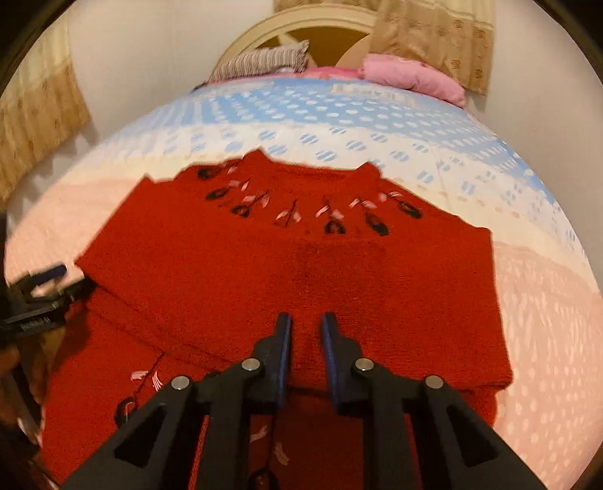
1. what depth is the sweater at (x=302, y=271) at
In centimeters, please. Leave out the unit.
16.5
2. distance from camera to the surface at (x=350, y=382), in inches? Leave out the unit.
2.8
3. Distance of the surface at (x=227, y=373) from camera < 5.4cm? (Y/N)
N
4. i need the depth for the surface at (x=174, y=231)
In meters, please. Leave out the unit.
0.190
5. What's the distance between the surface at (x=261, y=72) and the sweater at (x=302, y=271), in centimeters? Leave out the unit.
148.4
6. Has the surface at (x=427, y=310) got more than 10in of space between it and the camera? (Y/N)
N
